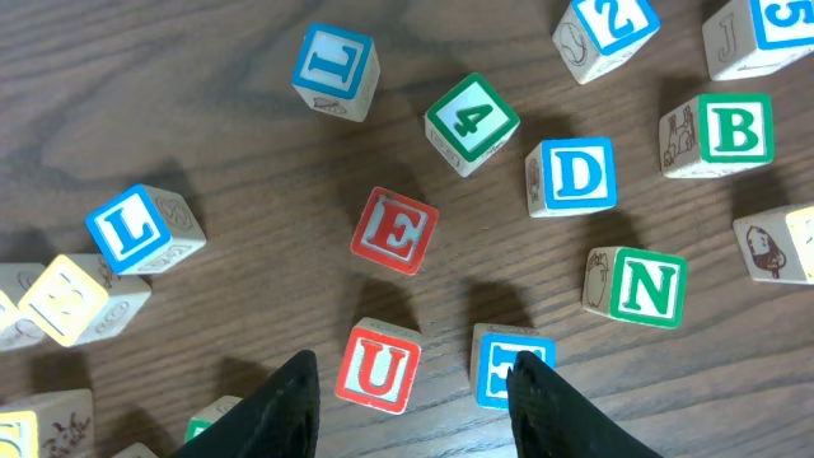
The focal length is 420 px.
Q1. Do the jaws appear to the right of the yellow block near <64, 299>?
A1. yes

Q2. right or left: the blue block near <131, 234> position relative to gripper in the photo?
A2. left

